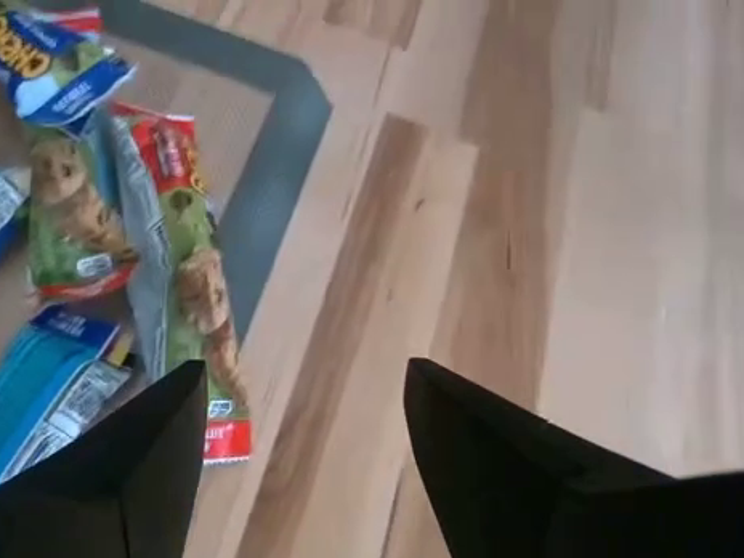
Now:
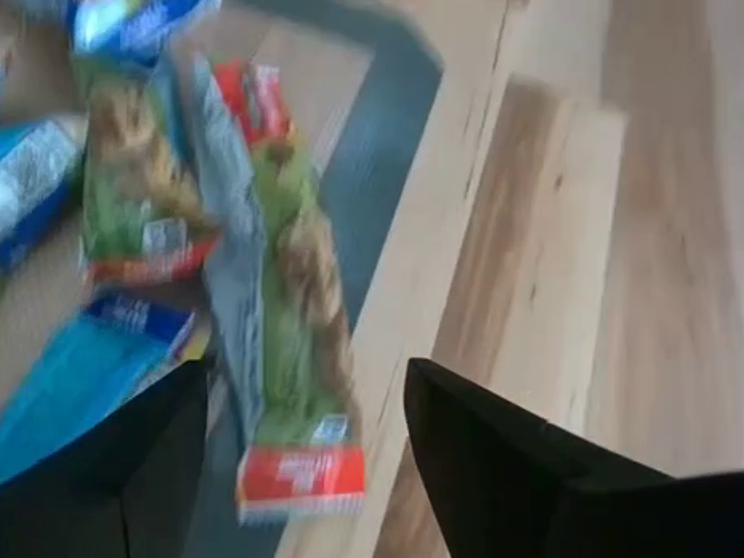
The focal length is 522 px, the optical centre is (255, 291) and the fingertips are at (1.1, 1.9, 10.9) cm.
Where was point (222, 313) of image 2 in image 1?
[141, 321]
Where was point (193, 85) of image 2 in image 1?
[117, 135]
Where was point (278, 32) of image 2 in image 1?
[193, 77]
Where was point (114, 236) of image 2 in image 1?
[55, 268]
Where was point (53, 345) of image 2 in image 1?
[10, 350]
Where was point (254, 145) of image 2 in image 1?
[162, 192]
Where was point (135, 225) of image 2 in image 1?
[71, 258]
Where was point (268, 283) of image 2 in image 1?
[170, 302]
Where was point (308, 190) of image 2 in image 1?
[202, 231]
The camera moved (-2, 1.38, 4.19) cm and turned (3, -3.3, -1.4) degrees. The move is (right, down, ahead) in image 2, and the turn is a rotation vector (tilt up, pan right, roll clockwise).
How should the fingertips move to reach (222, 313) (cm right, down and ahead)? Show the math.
Match in image 1: (141, 321)
Lens distortion: small
Without the rotation = (141, 321) rotated by (-3, 3.3, 1.4) degrees = (171, 346)
Parallax in x = 171 − 222 = -51 px
Pixels from centre = 171 − 255 = -84 px
Depth = (focal length × move right − pixels from centre × move ahead) / parallax = (522 × (-2) − (-84) × 4.19) / (-51) = (-1044 − (-351.96)) / (-51) = -692.04 / (-51) = 13.6 cm
Right of the camera = (x − centre x) × depth / focal length = (222 − 255) × 13.6 / 522 = -0.9 cm
Down from the camera = (y − centre y) × depth / focal length = (313 − 291) × 13.6 / 522 = 0.6 cm
From the fingertips = (right, down, depth) − fingertips = (-0.9, 0.6, 13.6) − (1.1, 1.9, 10.9) = (-2.0, -1.3, 2.7) cm
Between the fingers? no
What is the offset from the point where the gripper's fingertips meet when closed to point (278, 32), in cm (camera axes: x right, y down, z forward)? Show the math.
Match in image 1: (193, 77)
Lens distortion: small
Without the rotation = (193, 77) rotated by (-3, 3.3, 1.4) degrees = (229, 108)
Parallax in y = 108 − 32 = 76 px
Pixels from centre = 108 − 291 = -183 px
Depth = (focal length × move down − pixels from centre × move ahead) / parallax = (522 × 1.38 − (-183) × 4.19) / 76 = (720.36 − (-766.77)) / 76 = 1487.13 / 76 = 19.6 cm
Right of the camera = (x − centre x) × depth / focal length = (278 − 255) × 19.6 / 522 = 0.9 cm
Down from the camera = (y − centre y) × depth / focal length = (32 − 291) × 19.6 / 522 = -9.7 cm
From the fingertips = (right, down, depth) − fingertips = (0.9, -9.7, 19.6) − (1.1, 1.9, 10.9) = (-0.2, -11.6, 8.7) cm
Between the fingers? no
